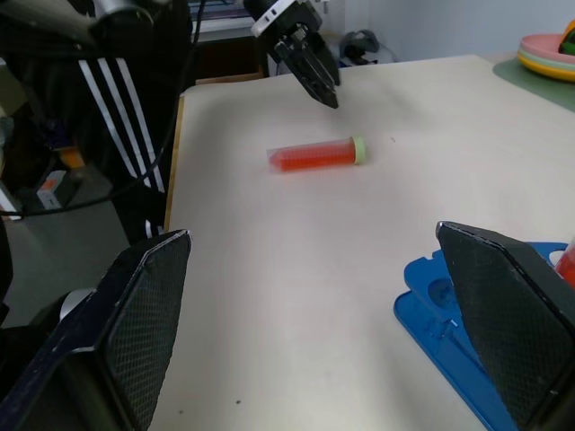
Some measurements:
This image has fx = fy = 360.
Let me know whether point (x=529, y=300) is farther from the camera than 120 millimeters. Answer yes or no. no
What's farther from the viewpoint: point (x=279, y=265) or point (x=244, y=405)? point (x=279, y=265)
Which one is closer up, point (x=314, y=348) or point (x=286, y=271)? point (x=314, y=348)
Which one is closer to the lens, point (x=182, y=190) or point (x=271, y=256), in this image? point (x=271, y=256)
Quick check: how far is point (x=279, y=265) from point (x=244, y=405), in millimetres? ~118 millimeters
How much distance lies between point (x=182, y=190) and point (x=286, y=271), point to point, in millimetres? ~173 millimeters
